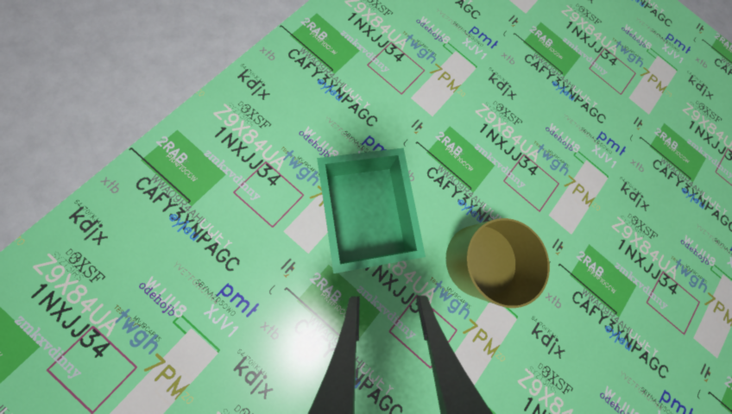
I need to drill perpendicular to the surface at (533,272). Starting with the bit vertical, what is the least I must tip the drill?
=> 89°
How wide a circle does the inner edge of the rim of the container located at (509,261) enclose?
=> 7.3 cm
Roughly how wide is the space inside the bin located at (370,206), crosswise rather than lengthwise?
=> 6.5 cm
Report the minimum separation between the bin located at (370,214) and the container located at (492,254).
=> 3.6 cm
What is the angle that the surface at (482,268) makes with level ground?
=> 0°
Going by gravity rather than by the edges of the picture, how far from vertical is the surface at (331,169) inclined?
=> 0°
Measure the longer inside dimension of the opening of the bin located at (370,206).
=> 8.6 cm
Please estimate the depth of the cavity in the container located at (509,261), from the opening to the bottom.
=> 4.1 cm
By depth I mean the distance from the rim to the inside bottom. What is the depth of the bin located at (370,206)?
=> 3.9 cm
